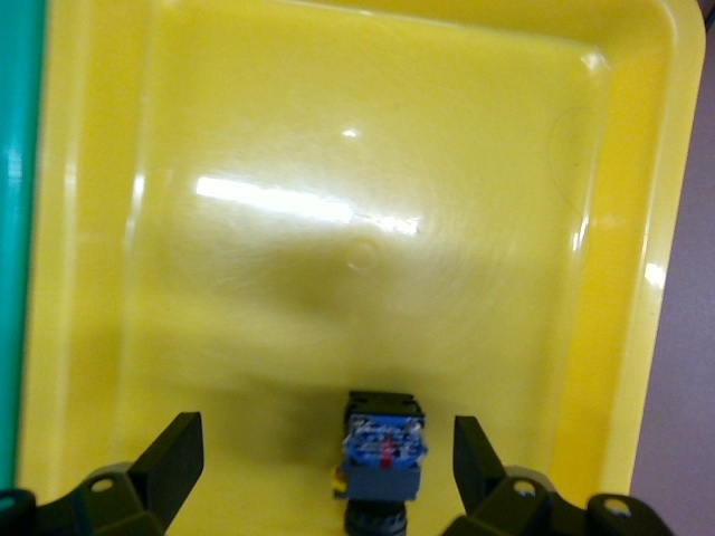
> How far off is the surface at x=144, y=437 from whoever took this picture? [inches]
Approx. 8.0 inches.
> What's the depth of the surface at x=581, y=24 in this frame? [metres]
Approx. 0.196 metres.
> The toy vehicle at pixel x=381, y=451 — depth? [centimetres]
Approx. 18.5 centimetres.
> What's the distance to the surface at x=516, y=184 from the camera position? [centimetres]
Approx. 20.7 centimetres.
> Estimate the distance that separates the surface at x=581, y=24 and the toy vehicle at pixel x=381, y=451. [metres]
Approx. 0.212 metres.
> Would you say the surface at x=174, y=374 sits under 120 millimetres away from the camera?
Nope.
